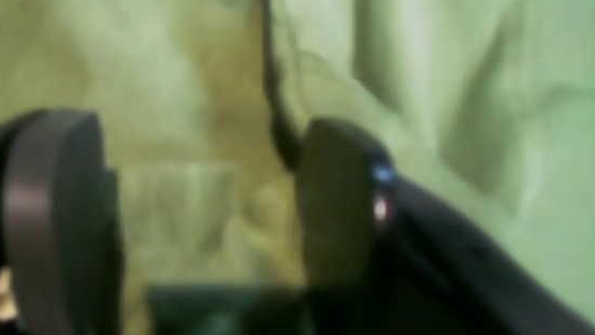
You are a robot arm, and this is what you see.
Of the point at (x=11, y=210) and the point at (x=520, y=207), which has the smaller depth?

point at (x=11, y=210)

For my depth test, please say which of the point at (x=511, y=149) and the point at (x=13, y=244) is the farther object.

point at (x=511, y=149)

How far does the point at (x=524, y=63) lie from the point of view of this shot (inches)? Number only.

7.4

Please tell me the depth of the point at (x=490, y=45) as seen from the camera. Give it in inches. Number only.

7.4

